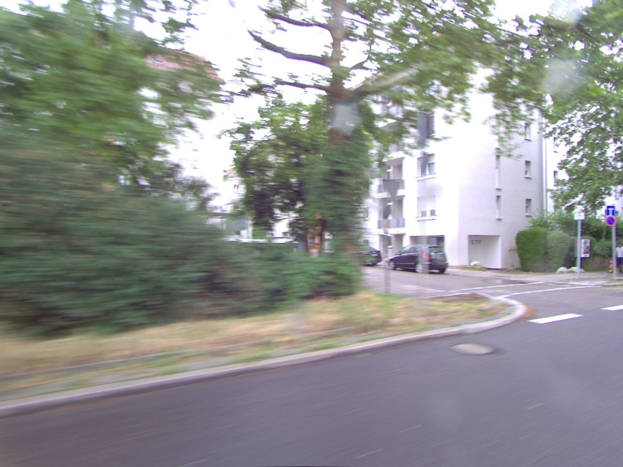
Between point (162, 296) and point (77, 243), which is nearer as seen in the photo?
point (77, 243)

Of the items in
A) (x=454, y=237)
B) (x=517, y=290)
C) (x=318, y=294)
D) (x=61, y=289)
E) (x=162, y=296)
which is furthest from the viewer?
(x=454, y=237)

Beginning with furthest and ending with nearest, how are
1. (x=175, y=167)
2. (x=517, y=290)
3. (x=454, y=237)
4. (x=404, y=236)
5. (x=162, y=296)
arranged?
(x=404, y=236) → (x=454, y=237) → (x=517, y=290) → (x=175, y=167) → (x=162, y=296)

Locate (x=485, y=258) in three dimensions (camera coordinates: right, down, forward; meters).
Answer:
(12.20, 1.68, 27.01)

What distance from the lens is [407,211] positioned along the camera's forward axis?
90.1ft

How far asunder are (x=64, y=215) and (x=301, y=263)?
3.72 metres

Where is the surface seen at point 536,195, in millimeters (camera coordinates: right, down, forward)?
(16745, -2702, 28789)

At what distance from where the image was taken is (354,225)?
24.0 feet

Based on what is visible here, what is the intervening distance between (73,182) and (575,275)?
20103 millimetres

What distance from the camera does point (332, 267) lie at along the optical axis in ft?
22.7

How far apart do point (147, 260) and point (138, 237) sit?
31 centimetres

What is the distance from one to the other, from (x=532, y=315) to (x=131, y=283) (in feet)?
23.2

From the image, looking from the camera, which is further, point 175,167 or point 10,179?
point 175,167

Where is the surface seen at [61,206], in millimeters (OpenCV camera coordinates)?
(-2933, -305, 4461)

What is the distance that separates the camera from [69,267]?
4430 mm

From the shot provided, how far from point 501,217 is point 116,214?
26582 mm

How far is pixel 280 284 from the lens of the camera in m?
6.72

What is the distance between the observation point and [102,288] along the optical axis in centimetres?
458

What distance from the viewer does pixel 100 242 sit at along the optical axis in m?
4.60

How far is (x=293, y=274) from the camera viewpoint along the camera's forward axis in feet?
21.8

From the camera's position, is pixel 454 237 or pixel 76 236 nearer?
pixel 76 236

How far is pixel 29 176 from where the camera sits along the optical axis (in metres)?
4.25

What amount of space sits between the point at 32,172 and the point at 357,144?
4.99m
